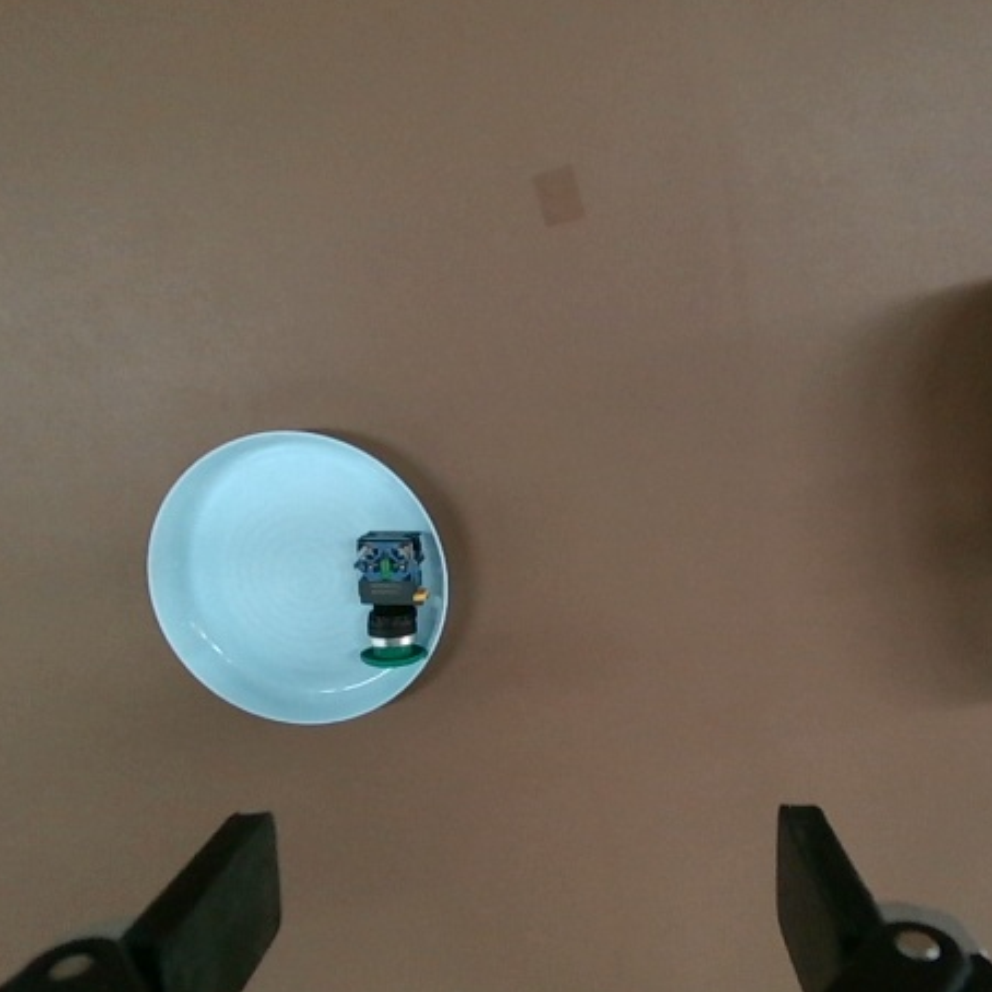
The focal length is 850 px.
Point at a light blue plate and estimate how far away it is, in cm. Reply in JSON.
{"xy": [252, 558], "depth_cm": 52.5}
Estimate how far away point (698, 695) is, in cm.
53.7
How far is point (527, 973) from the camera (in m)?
0.581
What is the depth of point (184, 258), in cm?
49.3
